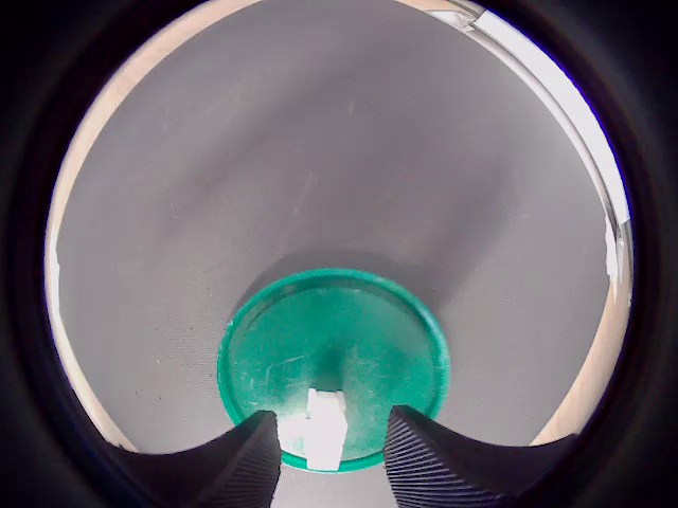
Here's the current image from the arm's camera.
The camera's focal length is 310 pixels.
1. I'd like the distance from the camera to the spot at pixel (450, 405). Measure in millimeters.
about 105 mm
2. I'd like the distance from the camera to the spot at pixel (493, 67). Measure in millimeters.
about 115 mm
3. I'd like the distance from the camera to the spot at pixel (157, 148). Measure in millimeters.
about 99 mm
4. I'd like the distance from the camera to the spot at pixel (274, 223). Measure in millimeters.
about 102 mm
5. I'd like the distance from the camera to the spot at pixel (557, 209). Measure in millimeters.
about 113 mm
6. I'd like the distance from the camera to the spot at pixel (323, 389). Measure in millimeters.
about 100 mm
